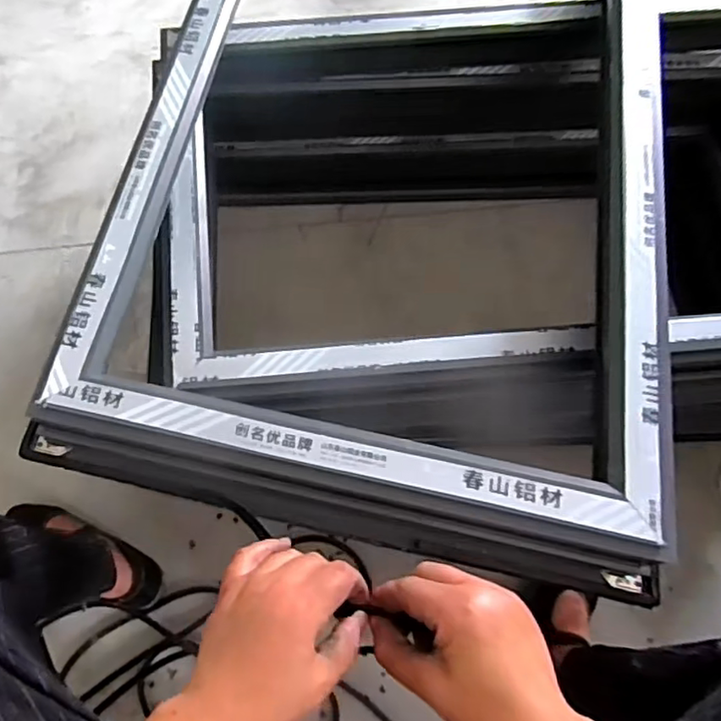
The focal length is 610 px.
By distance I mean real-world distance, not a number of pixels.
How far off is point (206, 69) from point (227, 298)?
492mm

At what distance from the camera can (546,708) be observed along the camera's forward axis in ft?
1.169

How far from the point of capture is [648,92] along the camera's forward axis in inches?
25.49

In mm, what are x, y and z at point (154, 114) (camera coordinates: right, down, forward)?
(-209, -246, 574)

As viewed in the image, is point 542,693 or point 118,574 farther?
point 118,574

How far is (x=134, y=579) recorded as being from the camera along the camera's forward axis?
0.763 meters

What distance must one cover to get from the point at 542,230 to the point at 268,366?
696 mm

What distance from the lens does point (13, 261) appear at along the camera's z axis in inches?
39.62

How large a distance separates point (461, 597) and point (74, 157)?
1.111 metres

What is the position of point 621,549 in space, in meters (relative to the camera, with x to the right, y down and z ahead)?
(0.187, 0.140, 0.496)

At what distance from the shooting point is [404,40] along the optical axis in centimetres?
77.7

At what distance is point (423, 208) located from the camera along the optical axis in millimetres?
1141

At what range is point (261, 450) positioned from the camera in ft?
1.523

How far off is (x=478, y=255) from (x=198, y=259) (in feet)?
2.136

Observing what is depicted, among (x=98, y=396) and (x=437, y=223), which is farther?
(x=437, y=223)

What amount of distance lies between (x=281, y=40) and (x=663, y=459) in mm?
624

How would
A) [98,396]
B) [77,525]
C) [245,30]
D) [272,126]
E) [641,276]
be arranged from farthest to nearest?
[272,126]
[77,525]
[245,30]
[641,276]
[98,396]

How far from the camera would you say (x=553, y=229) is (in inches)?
43.29

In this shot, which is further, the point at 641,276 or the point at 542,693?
the point at 641,276

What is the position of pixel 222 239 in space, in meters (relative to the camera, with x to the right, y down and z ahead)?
(-0.250, -0.216, 1.042)

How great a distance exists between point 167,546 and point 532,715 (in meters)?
0.668

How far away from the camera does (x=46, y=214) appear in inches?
41.63

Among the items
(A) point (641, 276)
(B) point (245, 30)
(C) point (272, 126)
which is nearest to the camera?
(A) point (641, 276)
